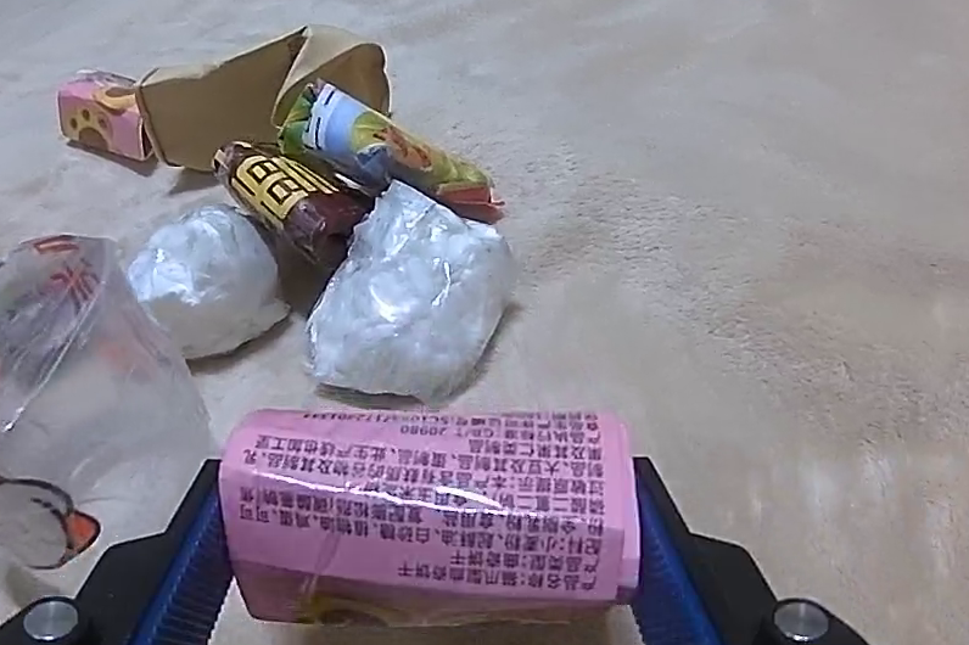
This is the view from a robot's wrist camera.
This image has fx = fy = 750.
In terms of distance from the viewer, the pink printed packet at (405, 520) is, compared with the brown paper bag at (196, 108), closer.
the way the brown paper bag at (196, 108) has to move sideways to be horizontally centred in the shot: right.
The way the brown paper bag at (196, 108) must go, vertically in the frame, to land at the pink printed packet is down.
Which way the pink printed packet moves to reach the brown paper bag at (196, 108), left or right in the image: left.
